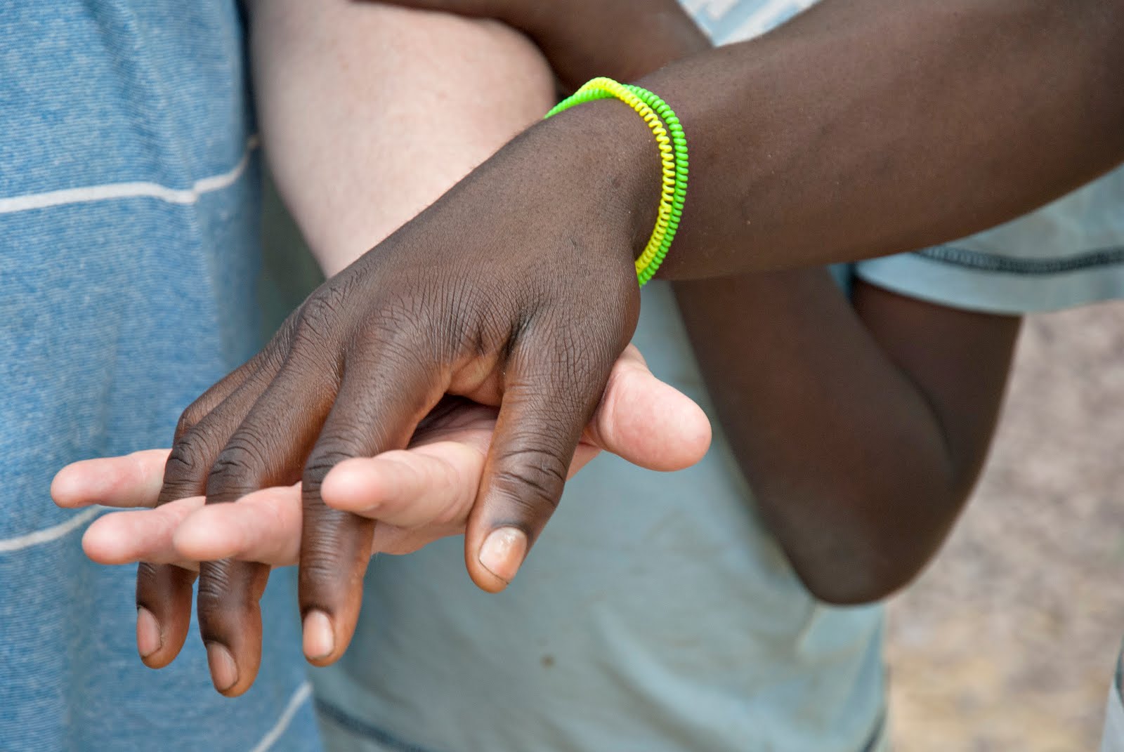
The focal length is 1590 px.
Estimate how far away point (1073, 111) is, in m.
0.412
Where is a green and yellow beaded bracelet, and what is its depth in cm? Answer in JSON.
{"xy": [668, 161], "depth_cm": 38.6}
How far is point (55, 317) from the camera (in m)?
0.404
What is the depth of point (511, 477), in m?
0.335
